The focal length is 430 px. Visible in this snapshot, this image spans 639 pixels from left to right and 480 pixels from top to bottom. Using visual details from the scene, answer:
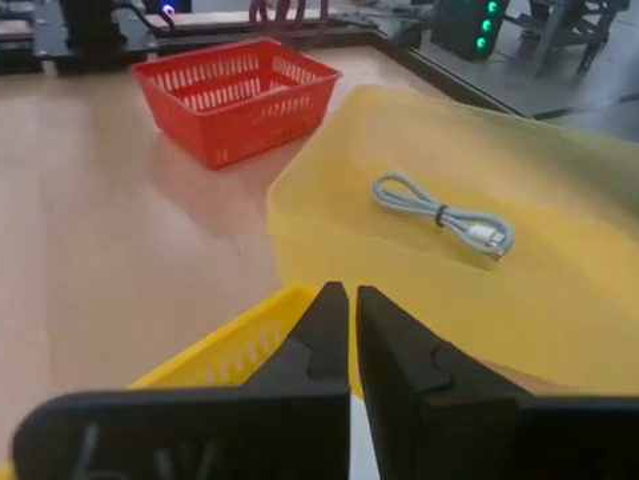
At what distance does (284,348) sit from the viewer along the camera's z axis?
2.81 inches

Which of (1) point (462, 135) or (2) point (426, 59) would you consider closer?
(1) point (462, 135)

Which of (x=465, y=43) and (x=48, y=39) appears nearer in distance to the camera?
(x=48, y=39)

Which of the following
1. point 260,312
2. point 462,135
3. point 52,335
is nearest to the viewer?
point 260,312

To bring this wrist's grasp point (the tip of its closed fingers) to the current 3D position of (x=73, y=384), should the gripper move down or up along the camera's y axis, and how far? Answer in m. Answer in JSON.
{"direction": "down", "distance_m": 0.052}

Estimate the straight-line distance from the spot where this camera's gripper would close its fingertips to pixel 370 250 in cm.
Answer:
11.1

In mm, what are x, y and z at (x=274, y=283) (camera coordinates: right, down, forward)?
(-28, 27, 276)

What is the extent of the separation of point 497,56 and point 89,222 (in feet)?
12.633

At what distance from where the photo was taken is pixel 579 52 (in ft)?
11.990

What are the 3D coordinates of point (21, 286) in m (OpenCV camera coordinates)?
(-0.174, 0.027, 0.255)

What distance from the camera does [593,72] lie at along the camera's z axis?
3404mm

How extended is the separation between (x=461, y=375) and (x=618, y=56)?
476.8 cm

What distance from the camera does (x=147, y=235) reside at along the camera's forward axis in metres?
0.297

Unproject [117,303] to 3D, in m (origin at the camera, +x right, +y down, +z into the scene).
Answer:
(-0.116, 0.037, 0.252)

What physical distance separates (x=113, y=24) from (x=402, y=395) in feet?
1.827

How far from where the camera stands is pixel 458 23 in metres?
3.403

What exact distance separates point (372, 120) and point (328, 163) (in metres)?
0.071

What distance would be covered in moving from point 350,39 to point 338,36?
1.9 cm

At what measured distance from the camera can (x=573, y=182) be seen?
34.0 cm

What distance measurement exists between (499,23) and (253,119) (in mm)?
3679

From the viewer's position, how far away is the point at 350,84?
1.730ft

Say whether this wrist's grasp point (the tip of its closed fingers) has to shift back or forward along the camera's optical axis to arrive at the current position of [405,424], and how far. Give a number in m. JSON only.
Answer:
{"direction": "back", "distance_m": 0.039}

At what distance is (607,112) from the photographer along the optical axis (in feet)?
9.317

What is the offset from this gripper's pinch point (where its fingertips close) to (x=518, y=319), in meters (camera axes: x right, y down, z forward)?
(0.086, 0.020, 0.103)

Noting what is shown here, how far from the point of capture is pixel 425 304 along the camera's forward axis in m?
0.232

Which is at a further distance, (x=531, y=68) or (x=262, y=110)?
(x=531, y=68)

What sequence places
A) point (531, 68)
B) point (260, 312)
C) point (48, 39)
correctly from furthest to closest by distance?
point (531, 68), point (48, 39), point (260, 312)
